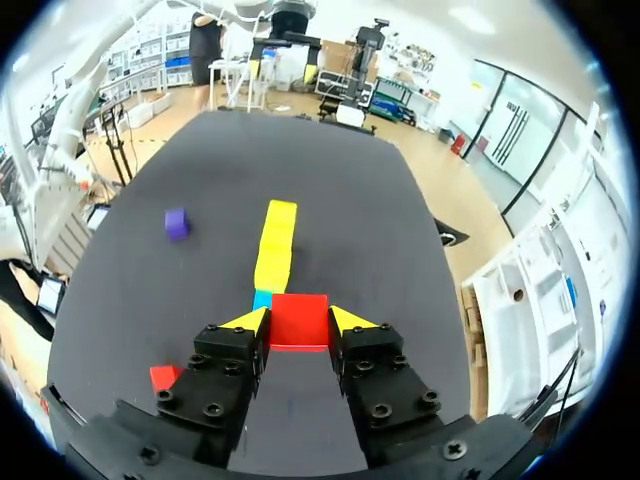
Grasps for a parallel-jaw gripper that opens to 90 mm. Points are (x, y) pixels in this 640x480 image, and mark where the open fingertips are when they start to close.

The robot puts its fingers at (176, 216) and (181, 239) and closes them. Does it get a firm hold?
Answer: Yes

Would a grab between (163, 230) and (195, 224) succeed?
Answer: Yes

